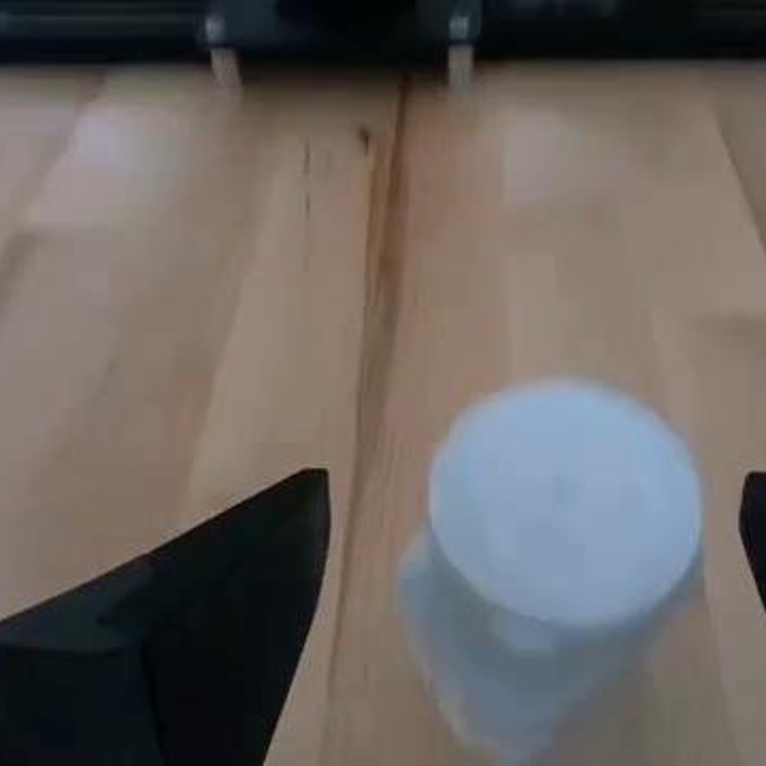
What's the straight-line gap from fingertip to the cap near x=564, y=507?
14 mm
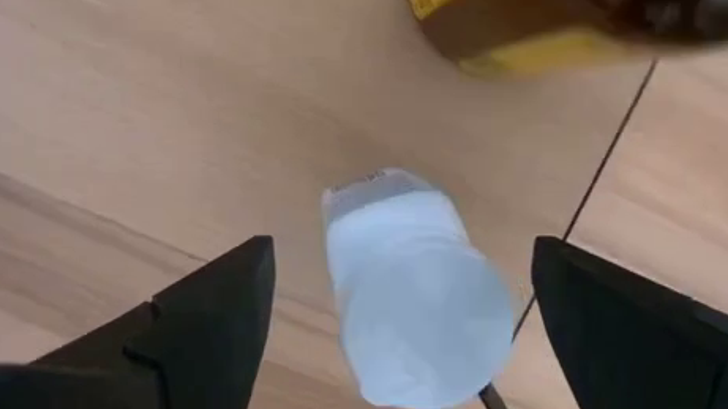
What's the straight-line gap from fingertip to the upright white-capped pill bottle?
9 mm
